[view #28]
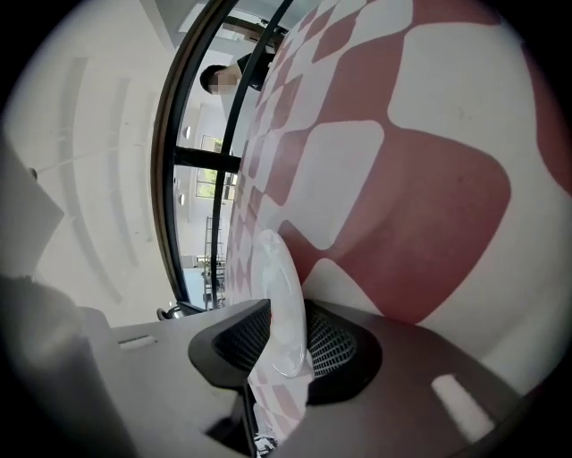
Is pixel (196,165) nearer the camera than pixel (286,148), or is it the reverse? The closer one is pixel (286,148).
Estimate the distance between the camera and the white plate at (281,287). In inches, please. 5.0 in from the camera.
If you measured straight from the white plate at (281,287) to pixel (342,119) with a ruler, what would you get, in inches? 6.0 in
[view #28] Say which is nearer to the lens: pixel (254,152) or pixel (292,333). It's pixel (292,333).
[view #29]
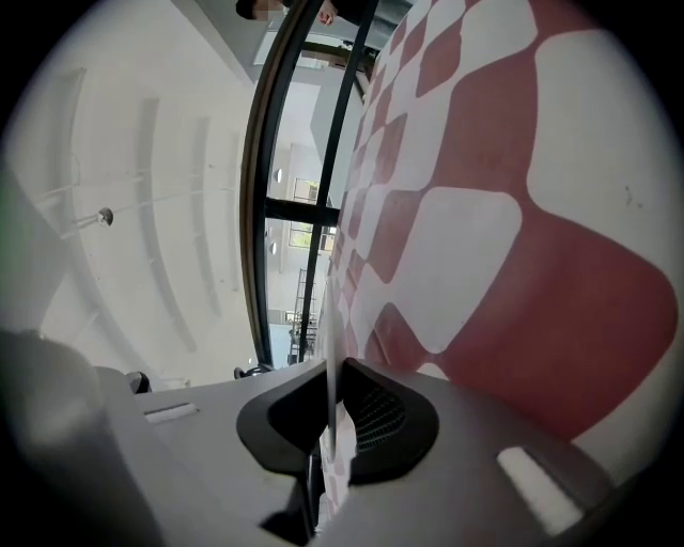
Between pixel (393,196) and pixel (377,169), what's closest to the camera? Pixel (393,196) is closer to the camera.
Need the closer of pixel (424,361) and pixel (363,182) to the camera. It's pixel (424,361).
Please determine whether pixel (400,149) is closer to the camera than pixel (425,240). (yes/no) No
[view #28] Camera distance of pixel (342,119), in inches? It's roughly 3.0 in from the lens.
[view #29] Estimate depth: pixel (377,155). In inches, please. Maybe 7.4 in.
